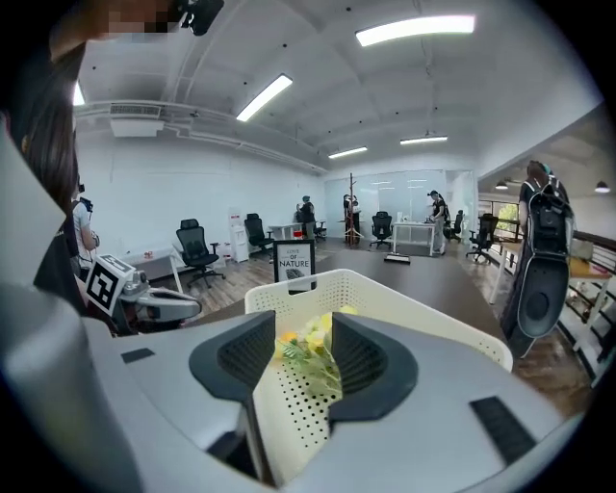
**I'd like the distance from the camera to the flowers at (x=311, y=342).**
roughly 229 millimeters

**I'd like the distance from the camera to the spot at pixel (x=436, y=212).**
roughly 2851 millimeters

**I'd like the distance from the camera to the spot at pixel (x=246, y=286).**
roughly 2193 millimeters

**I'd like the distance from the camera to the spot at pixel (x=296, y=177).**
roughly 4864 millimeters

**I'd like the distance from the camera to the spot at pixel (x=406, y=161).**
roughly 3658 millimeters

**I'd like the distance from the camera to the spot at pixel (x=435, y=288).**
roughly 434 millimeters

